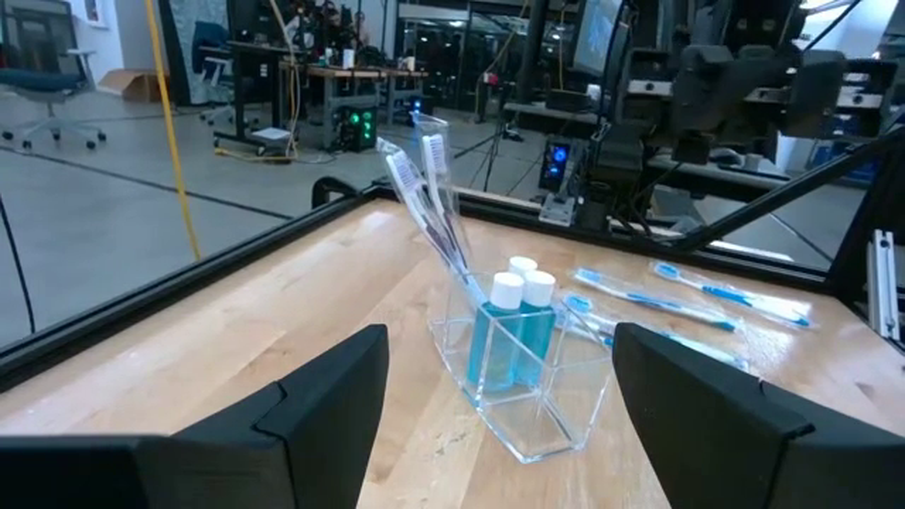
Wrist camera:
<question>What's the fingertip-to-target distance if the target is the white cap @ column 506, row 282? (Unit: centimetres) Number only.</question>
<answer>22.9</answer>
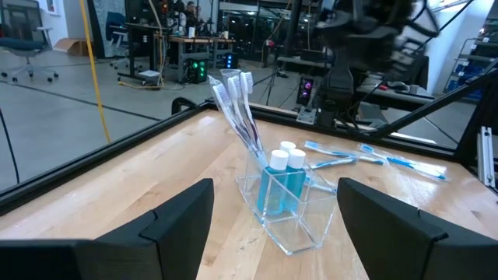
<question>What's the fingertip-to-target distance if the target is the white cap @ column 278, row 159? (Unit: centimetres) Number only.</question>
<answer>22.8</answer>
